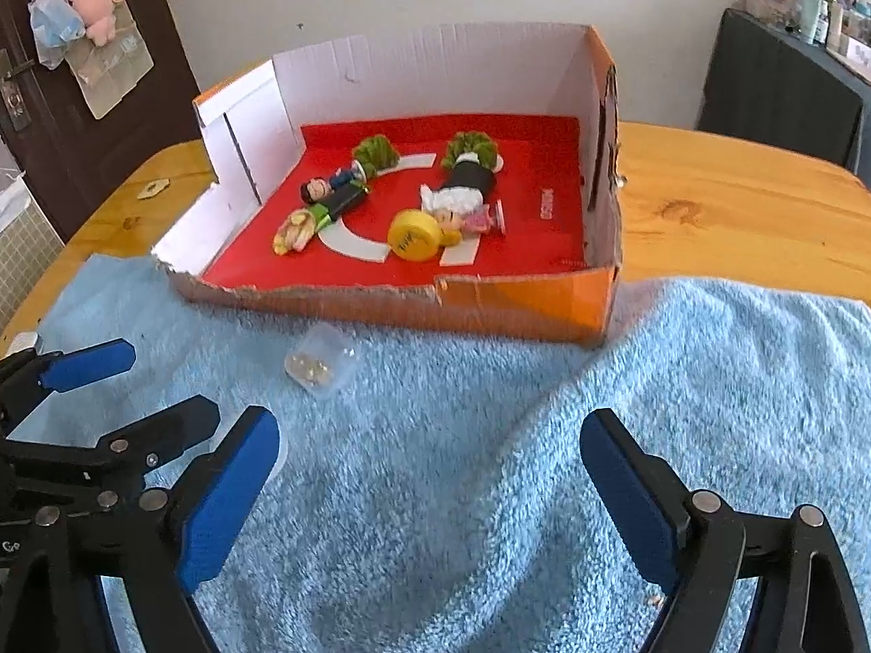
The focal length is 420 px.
Ignore everything else; how wide is the yellow cap? The estimated width of the yellow cap is 0.031 m.
Can you tell me whether the fluffy blue towel or the yellow cap is closer to the camera? Between the fluffy blue towel and the yellow cap, the one closer to the camera is the fluffy blue towel.
